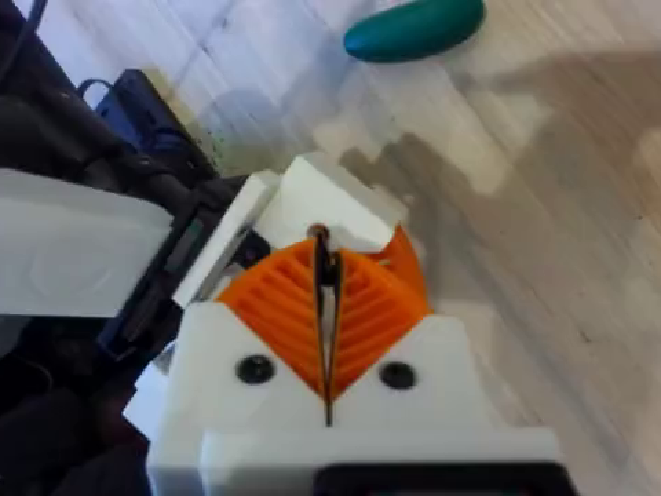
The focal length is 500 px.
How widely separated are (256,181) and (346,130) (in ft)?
0.615

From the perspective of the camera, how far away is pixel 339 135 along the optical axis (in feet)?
1.249

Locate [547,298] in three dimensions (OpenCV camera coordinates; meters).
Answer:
(0.150, 0.035, 0.354)

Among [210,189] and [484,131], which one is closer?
[210,189]

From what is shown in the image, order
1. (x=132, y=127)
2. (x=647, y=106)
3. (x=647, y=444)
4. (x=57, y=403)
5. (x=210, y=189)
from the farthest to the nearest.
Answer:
(x=57, y=403) > (x=132, y=127) > (x=647, y=444) > (x=647, y=106) > (x=210, y=189)

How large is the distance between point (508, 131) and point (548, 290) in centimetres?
11.2

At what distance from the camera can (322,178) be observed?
21.1 centimetres

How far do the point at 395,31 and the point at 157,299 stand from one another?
22.2 centimetres

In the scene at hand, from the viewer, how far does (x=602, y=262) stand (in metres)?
0.335

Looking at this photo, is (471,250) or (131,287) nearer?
(131,287)

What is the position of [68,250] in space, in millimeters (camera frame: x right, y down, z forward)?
(-101, 1, 192)

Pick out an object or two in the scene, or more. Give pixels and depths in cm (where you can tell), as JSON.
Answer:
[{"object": "dark-green vegetable", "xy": [415, 28], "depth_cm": 31.6}, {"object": "thin black screw", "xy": [322, 269]}]

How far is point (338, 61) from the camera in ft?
1.206

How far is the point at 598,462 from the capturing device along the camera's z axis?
37.0 cm

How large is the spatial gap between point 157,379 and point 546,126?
0.279 meters

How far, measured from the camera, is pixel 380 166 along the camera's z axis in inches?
14.76

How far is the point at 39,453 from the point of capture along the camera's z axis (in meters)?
1.358

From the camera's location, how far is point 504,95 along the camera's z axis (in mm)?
332
